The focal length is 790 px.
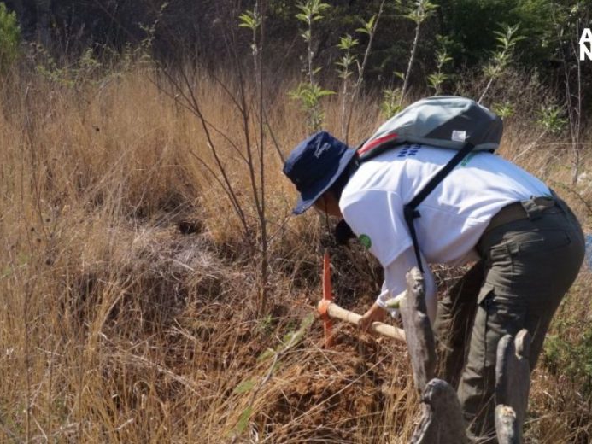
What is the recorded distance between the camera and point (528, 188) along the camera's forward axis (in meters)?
2.56

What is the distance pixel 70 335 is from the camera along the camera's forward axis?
9.63 ft

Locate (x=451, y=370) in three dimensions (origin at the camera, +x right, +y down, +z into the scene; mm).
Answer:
(585, 561, 2947)

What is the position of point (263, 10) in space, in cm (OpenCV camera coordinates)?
(-13, -87, 323)

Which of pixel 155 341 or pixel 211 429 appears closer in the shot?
pixel 211 429

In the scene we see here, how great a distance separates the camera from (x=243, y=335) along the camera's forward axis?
3563 millimetres

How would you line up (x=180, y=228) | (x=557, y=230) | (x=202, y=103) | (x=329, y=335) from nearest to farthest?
(x=557, y=230) < (x=329, y=335) < (x=180, y=228) < (x=202, y=103)

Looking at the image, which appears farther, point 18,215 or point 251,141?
point 251,141

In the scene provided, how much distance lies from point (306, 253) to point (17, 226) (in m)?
1.48

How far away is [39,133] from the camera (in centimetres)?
452

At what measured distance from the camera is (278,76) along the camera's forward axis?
23.5 ft

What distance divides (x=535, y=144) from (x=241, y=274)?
98.3 inches

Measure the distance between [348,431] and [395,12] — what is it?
358 inches

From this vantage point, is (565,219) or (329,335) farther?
(329,335)

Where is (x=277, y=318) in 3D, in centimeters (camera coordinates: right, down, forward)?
(-9, 45, 365)

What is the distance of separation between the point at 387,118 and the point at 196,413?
2675 millimetres

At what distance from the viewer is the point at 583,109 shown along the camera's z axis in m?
11.2

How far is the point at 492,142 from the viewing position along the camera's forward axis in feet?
8.73

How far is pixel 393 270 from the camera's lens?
247 centimetres

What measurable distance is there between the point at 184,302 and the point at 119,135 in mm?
1566

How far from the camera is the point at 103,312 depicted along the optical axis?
3084mm

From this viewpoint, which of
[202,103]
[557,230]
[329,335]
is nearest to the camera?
[557,230]

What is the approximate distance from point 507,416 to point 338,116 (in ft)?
14.3
